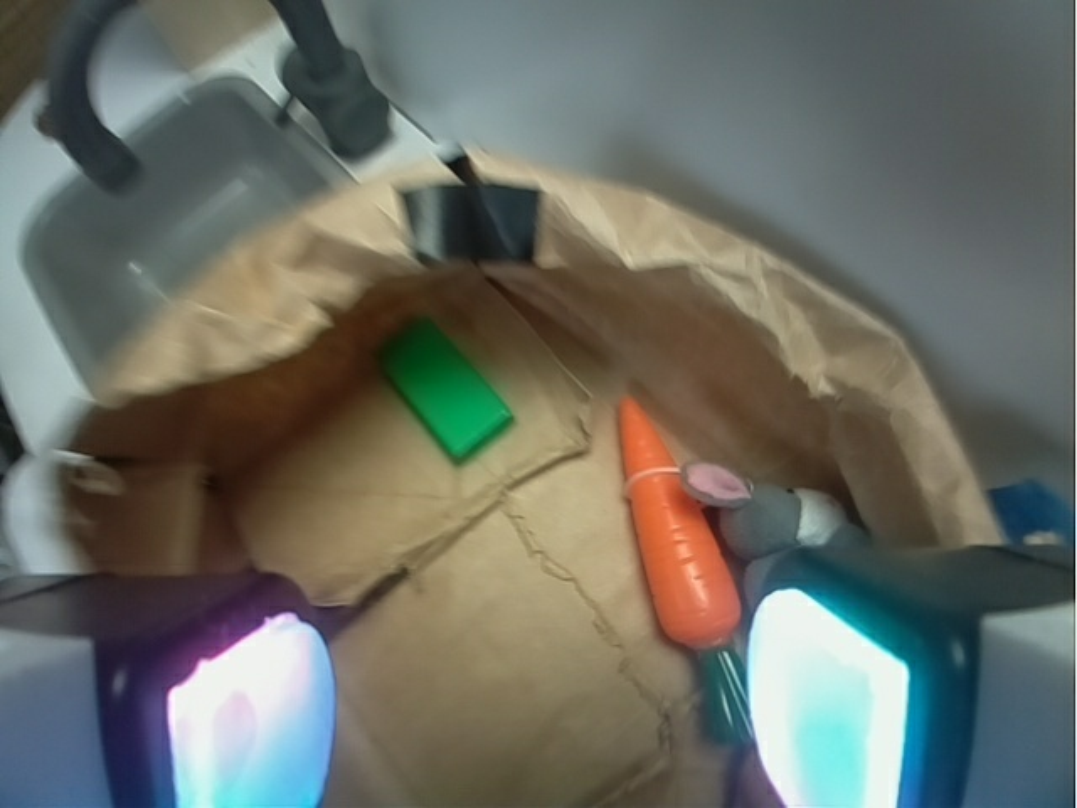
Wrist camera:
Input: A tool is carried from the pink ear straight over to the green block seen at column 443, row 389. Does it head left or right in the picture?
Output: Left.
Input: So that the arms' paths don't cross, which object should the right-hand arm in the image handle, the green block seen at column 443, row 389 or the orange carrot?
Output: The orange carrot.
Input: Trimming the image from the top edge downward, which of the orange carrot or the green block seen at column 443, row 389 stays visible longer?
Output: The orange carrot.
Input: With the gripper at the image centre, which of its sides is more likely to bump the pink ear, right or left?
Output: Right.
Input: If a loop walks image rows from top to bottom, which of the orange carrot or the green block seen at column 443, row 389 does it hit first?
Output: The green block.
